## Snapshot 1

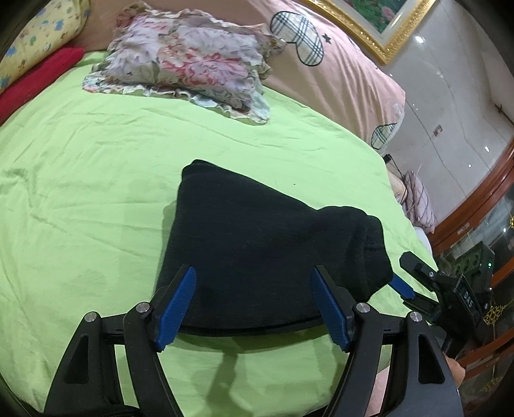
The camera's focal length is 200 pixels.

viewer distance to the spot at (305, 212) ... 19.9 centimetres
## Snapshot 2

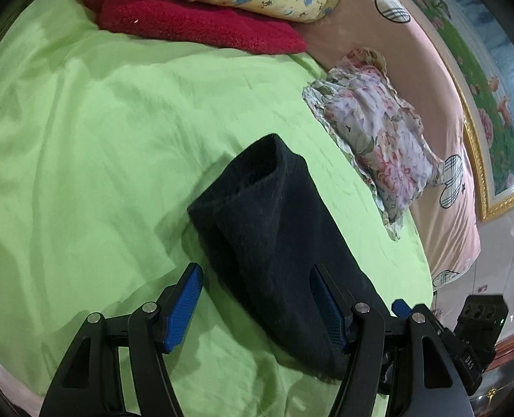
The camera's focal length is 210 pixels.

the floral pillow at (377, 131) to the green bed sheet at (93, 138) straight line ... 50.5 centimetres
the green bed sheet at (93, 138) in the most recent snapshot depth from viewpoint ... 10.5 centimetres
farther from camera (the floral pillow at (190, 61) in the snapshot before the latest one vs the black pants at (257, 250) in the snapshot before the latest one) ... the floral pillow
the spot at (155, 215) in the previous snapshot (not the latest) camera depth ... 20.8 centimetres
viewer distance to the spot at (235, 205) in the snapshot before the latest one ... 18.2 centimetres
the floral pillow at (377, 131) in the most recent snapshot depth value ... 39.4 centimetres
